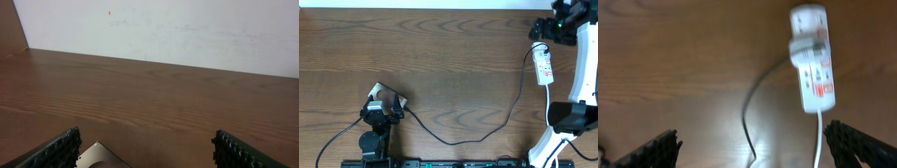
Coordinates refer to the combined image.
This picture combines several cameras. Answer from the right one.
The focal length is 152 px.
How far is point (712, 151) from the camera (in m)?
0.40
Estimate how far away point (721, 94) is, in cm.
36.9
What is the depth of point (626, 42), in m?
0.39
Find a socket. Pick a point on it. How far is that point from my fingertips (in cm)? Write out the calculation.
Where the fingertips would meet: at (745, 138), depth ≈ 9.5 cm
Socket: at (812, 60), depth ≈ 26.9 cm
Ahead = object depth - fingertip depth = 26.9 - 9.5 = 17.4 cm
Right of the fingertips ≈ 11.8 cm
Down from the fingertips ≈ -7.5 cm
Straight-line distance = √(ahead² + right² + down²) = √(17.4² + 11.8² + (-7.5)²) = 22.3 cm
